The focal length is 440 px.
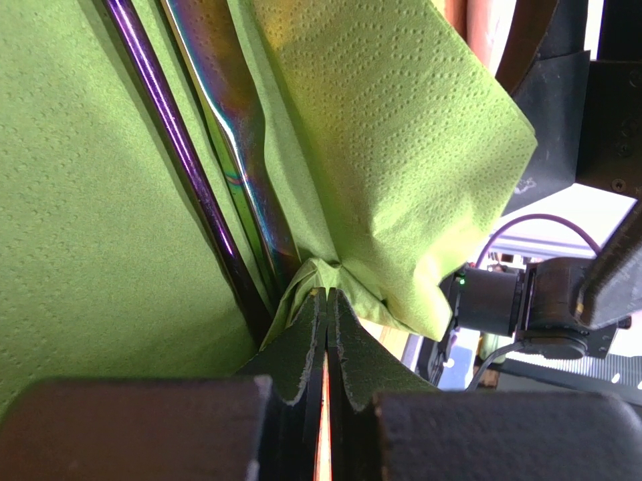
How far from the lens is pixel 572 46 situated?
0.15m

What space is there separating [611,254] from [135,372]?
0.11 metres

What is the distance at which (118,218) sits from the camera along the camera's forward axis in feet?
0.28

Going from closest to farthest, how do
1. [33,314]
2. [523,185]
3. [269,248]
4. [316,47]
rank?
[33,314]
[316,47]
[269,248]
[523,185]

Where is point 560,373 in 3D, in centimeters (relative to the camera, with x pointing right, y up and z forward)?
(219.2, -122.3, 390.1)

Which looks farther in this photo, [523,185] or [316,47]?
[523,185]

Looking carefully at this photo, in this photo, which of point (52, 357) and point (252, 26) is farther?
point (252, 26)

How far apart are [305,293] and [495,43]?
262 millimetres

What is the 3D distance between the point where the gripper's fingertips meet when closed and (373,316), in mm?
39

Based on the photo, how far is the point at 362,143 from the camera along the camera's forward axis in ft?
0.38

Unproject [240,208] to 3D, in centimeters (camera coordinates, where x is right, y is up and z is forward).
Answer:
(-2.1, 0.8, 11.6)

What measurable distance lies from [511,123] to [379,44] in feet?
0.14

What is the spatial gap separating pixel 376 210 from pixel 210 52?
0.194 feet

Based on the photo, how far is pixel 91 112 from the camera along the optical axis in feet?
0.25

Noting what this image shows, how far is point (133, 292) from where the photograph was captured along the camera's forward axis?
90 mm

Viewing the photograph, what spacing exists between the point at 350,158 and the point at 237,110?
3.2cm

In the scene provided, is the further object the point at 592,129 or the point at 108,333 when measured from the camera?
the point at 592,129

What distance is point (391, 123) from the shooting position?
109mm

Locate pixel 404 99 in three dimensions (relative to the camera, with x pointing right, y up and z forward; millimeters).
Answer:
(20, 34, 105)

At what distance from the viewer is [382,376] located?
0.254 feet

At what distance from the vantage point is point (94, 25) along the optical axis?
0.07 metres

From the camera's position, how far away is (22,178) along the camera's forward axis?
6.8 cm

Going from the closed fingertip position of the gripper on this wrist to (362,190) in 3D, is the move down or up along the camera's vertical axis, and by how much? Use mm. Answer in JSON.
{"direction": "up", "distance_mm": 34}

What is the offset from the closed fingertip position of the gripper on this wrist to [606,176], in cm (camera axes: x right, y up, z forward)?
(11.2, 4.6, 2.1)

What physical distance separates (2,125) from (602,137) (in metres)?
0.19

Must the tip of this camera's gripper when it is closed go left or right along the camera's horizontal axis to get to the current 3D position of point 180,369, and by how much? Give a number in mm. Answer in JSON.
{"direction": "left", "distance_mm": 36}

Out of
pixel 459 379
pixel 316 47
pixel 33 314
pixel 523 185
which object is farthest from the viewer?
pixel 459 379
